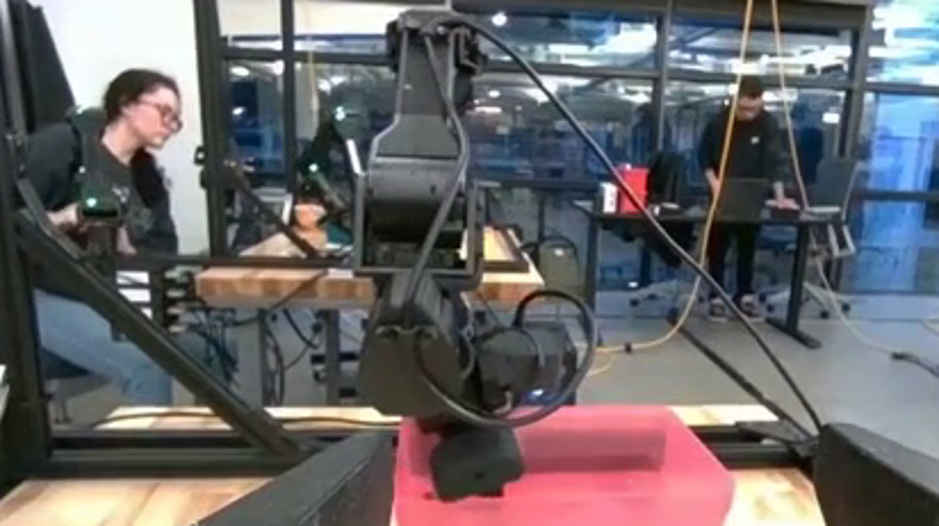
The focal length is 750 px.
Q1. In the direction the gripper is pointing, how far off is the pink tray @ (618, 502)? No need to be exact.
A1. 36cm

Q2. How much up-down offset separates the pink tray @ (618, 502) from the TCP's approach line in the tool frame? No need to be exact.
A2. 24cm down

